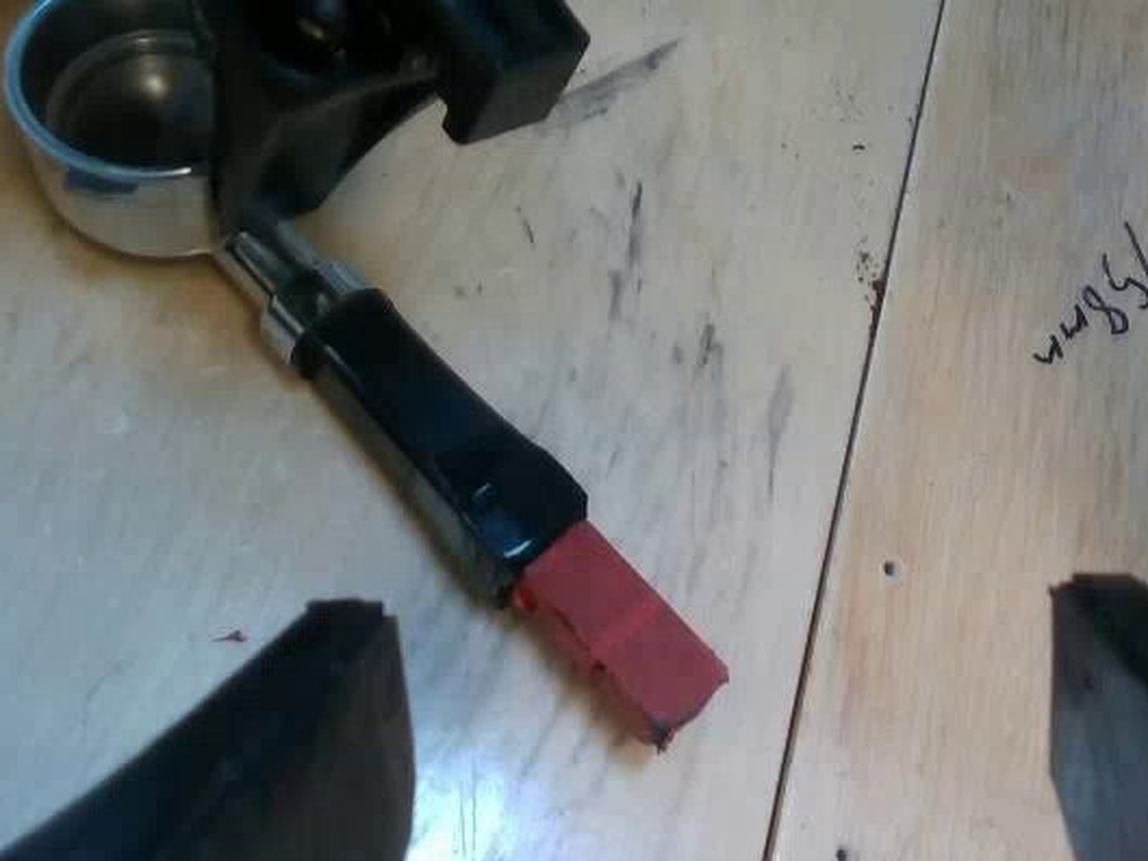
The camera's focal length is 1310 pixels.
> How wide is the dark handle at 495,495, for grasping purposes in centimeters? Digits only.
2.6
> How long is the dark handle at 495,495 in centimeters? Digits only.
7.1
